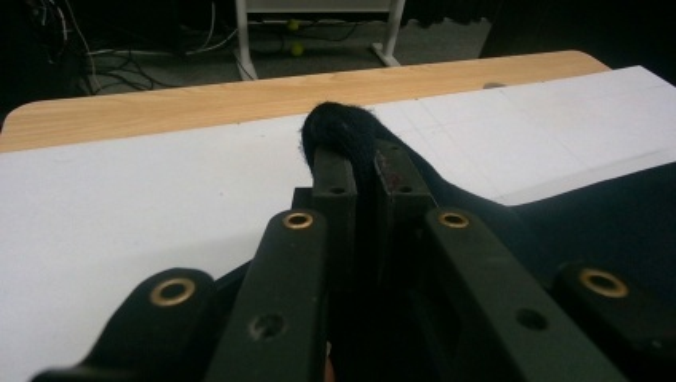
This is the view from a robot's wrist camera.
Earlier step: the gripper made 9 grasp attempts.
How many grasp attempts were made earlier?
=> 9 attempts
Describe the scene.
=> A black gripper with brass-coloured rings at its joints reaches over a table with a wood-look top and a pale sheet on it. Dark cloth is bunched between its fingertips and spreads off to the right. Behind the table are loose cables, a white stand and a dim floor.
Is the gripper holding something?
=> Yes, it is pinching a piece of dark cloth.
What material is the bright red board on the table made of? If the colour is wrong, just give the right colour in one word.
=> White
I'm trying to tell which is farther from the camera, the fabric near x=343, y=136 or the spot at x=538, y=80. Reply in plain English.
=> I think the spot at x=538, y=80.
